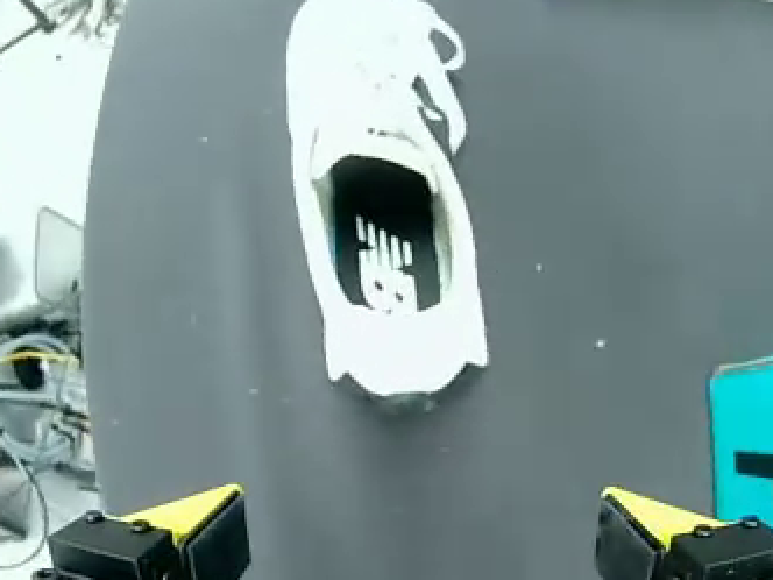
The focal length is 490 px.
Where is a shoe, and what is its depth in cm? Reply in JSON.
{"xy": [383, 210], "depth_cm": 26.5}
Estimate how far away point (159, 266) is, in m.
0.307
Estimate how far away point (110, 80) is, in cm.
34.0
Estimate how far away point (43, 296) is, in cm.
77.4
